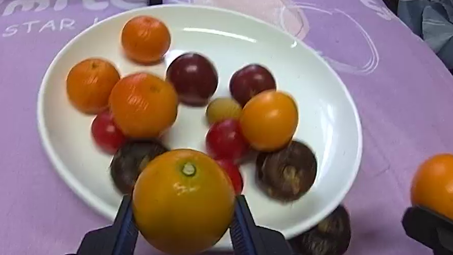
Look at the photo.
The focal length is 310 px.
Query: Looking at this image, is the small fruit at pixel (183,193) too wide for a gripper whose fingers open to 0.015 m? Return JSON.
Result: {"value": true}
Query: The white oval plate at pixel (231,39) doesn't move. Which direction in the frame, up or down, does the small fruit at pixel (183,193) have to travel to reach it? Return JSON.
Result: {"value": "up"}
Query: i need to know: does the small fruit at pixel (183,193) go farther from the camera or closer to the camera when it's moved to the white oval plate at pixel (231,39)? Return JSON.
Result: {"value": "farther"}
